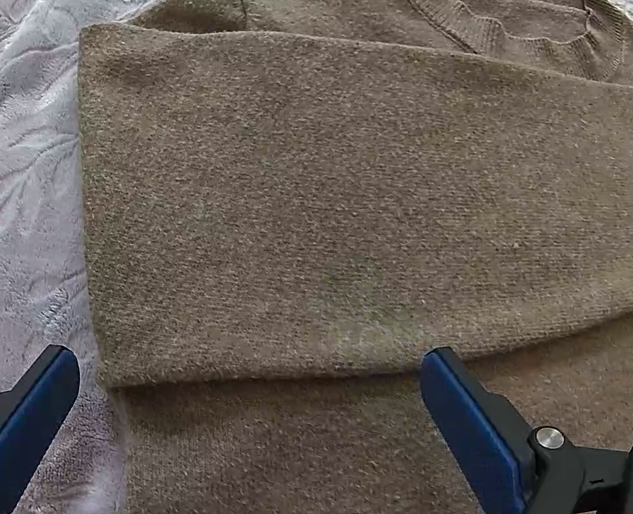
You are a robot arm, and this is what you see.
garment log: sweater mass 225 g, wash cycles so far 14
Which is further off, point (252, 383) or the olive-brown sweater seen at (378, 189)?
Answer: The olive-brown sweater seen at (378, 189) is more distant.
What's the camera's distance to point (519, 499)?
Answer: Roughly 65mm from the viewpoint.
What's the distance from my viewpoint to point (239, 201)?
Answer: Roughly 148mm from the viewpoint.
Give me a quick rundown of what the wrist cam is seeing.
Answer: A brown knit sweater is lying on a pale, plush fabric with an embossed pattern, with one part folded across the rest. Two dark gripper fingers with blue pads come in from the lower left and lower right.
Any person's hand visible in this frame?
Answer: No, none visible.
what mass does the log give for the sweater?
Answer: The log lists the sweater at 225 g.
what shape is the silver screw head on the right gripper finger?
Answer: It's round.
